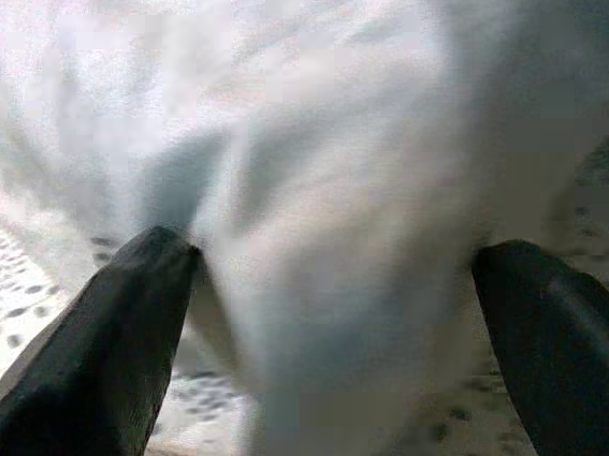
depth at point (x=82, y=3) (centimetres): 11
how much farther point (x=469, y=280) is than point (x=310, y=127) (centimetres): 2
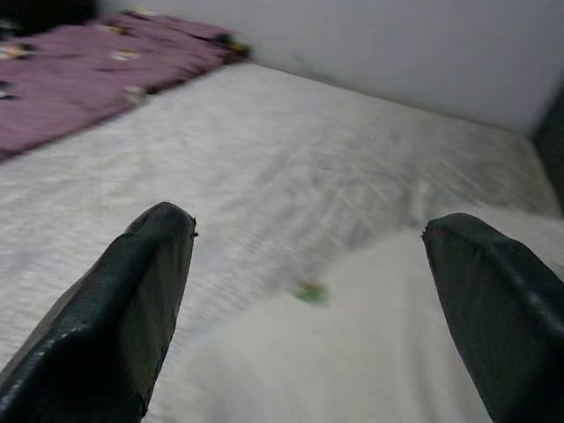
depth at point (x=381, y=336) (centimetres): 31
how much farther point (x=211, y=281) is than point (x=223, y=338) (centimetres): 16
